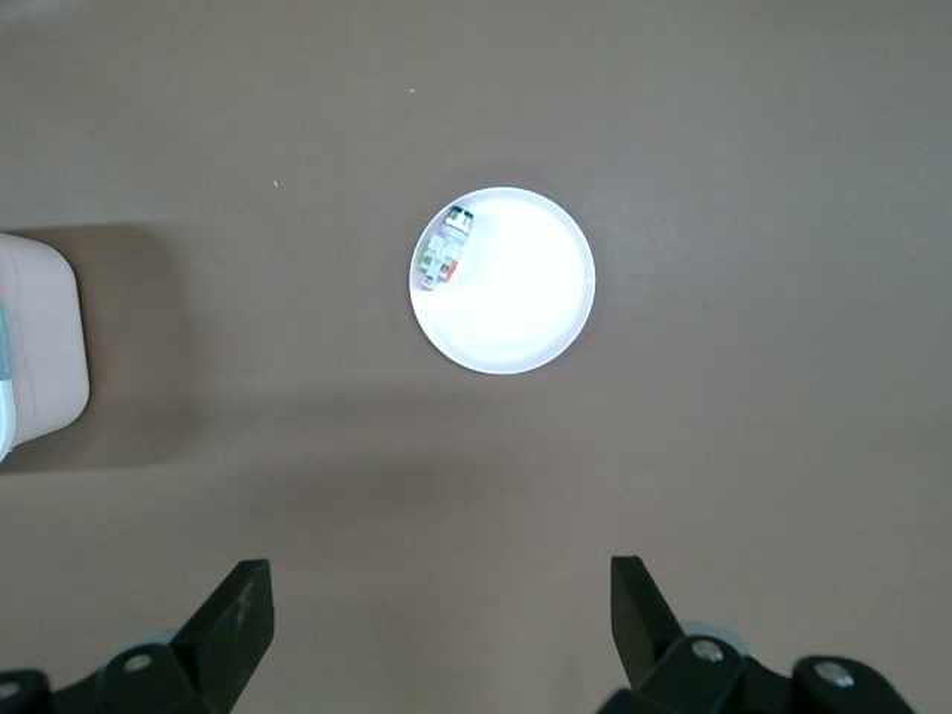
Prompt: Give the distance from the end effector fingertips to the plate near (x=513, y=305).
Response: 44.3 centimeters.

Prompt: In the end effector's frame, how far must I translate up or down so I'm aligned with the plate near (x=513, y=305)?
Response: 6.5 centimeters up.

